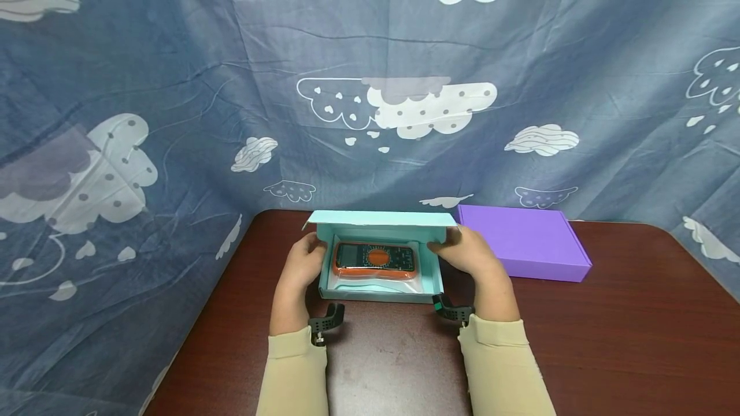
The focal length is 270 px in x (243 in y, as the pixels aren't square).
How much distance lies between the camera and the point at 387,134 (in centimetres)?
49.3

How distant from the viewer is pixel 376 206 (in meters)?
0.651

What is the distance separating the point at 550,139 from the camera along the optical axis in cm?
53.8

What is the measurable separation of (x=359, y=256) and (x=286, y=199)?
11.33 inches

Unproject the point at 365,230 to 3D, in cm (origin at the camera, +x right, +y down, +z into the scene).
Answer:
(1.8, 5.5, 61.1)

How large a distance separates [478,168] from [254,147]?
488 mm

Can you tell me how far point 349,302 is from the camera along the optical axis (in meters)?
0.529

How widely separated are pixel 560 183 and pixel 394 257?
1.300 ft

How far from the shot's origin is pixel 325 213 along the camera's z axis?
1.462ft

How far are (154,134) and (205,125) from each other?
71 mm

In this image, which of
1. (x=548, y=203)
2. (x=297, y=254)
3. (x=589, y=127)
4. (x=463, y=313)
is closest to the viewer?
(x=463, y=313)

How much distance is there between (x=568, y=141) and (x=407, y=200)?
0.340 meters

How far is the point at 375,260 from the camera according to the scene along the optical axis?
552mm

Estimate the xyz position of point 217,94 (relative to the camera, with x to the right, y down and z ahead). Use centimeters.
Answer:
(-23.4, -21.2, 44.6)

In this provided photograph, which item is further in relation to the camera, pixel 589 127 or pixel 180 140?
pixel 589 127

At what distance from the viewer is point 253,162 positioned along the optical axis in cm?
56.6

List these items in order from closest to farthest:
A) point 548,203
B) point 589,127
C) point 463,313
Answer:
point 463,313, point 589,127, point 548,203

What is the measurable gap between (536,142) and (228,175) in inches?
25.20

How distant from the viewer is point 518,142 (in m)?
0.553

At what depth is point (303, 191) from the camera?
0.688m

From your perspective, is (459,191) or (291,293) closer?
(291,293)

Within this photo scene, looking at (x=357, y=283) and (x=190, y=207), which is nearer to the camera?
(x=190, y=207)

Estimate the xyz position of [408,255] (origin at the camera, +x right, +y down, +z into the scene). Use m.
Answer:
(0.108, 0.110, 0.567)
